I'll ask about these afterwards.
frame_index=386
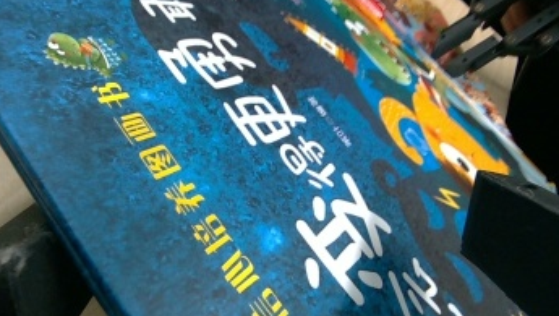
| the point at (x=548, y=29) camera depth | 26.6 cm |
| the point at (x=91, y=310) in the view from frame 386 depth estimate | 13.0 cm |
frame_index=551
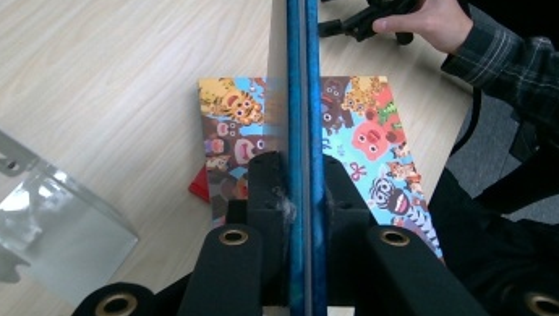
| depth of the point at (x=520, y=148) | 142.3 cm |
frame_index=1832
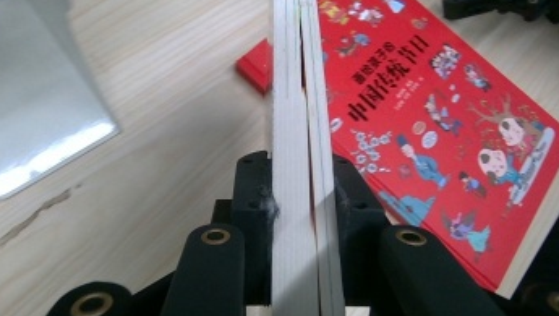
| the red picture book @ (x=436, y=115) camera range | 28.6 cm |
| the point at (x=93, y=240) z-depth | 20.6 cm |
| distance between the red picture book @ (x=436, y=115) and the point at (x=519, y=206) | 9.3 cm |
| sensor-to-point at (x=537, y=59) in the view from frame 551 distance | 44.1 cm |
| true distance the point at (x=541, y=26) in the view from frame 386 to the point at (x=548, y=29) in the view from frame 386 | 0.5 cm |
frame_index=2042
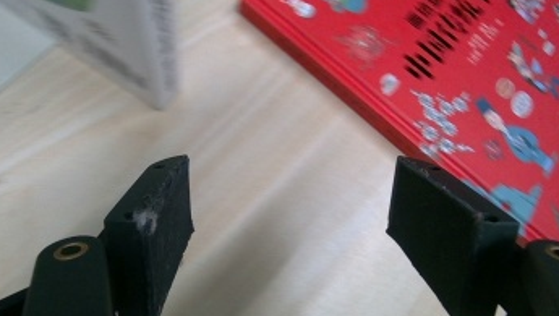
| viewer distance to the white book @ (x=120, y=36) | 11.7 cm |
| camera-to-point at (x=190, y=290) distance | 13.6 cm |
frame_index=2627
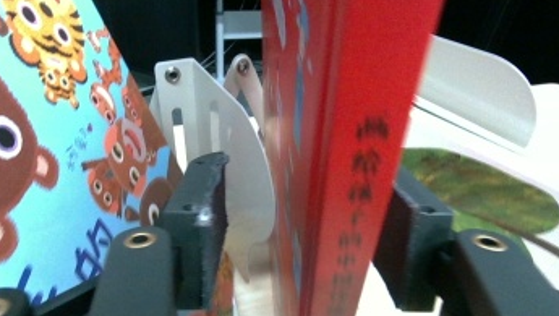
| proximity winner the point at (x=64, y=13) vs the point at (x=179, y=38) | the point at (x=64, y=13) |
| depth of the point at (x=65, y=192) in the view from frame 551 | 36.0 cm |
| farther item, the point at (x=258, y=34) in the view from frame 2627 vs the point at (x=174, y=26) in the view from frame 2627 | the point at (x=258, y=34) in the view from frame 2627 |
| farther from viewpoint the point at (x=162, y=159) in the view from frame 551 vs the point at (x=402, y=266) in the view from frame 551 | the point at (x=162, y=159) in the view from frame 551 |
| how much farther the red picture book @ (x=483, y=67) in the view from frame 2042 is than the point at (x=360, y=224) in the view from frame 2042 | 3.5 cm |
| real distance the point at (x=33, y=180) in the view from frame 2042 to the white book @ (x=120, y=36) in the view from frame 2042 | 6.9 cm |
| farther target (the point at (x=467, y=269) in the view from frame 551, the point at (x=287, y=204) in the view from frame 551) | the point at (x=467, y=269) in the view from frame 551 |
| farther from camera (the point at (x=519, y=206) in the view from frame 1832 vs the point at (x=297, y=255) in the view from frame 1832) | the point at (x=519, y=206) in the view from frame 1832 |
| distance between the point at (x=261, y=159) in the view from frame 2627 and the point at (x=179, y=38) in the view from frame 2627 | 164.1 cm |
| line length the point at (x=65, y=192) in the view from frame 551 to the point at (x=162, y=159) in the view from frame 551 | 10.6 cm |
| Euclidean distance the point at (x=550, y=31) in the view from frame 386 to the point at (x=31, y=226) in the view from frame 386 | 33.3 cm |
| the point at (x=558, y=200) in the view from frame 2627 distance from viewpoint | 17.8 cm |
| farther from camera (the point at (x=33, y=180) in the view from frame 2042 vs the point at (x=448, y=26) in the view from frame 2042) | the point at (x=448, y=26) in the view from frame 2042 |
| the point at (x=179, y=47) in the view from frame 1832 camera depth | 26.0 cm |
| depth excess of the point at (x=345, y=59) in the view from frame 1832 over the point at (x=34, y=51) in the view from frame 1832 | 5.0 cm |
